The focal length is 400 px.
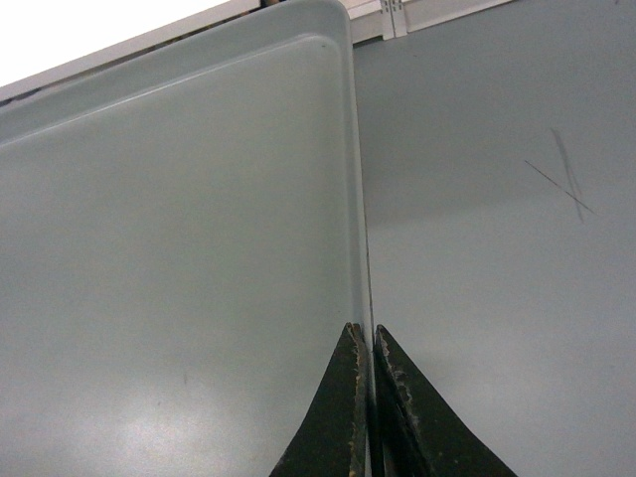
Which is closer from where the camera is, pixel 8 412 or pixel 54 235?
pixel 8 412

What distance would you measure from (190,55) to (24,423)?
0.17 m

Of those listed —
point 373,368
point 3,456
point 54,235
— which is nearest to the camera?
point 373,368

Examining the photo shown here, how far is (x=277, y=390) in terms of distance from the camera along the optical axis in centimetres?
10.8

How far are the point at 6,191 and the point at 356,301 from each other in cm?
21.0

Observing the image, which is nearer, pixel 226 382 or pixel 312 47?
pixel 226 382

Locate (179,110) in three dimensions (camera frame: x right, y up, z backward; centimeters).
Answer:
(-7.0, 6.3, -18.7)

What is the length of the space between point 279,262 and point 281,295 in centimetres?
1.2

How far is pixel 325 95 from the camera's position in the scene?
0.524ft

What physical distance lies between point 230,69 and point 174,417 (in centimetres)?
15.3

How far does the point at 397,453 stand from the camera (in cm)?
7.6

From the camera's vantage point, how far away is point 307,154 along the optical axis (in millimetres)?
147

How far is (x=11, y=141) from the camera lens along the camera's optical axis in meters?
0.23

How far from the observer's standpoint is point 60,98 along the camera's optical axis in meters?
0.20

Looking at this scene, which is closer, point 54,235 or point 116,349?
point 116,349

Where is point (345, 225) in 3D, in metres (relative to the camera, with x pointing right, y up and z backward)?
(0.006, 0.006, -0.127)

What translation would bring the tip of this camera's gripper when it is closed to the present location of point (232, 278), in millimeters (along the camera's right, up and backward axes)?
(-40, 12, -30)

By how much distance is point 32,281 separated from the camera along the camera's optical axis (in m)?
0.17

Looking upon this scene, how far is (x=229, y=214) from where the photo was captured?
0.15 metres

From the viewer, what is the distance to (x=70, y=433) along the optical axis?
4.82 inches

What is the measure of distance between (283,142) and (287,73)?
40 mm

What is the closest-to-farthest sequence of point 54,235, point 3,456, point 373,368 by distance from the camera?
point 373,368
point 3,456
point 54,235

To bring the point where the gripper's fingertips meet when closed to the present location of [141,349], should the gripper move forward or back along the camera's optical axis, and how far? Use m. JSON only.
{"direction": "forward", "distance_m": 0.028}

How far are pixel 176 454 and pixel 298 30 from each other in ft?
0.57

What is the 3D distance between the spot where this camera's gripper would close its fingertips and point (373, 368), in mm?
10

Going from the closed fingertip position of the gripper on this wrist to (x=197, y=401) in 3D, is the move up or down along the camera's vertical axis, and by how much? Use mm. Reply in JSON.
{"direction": "down", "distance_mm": 23}

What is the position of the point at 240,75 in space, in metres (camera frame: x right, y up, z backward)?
(-0.040, 0.079, -0.184)
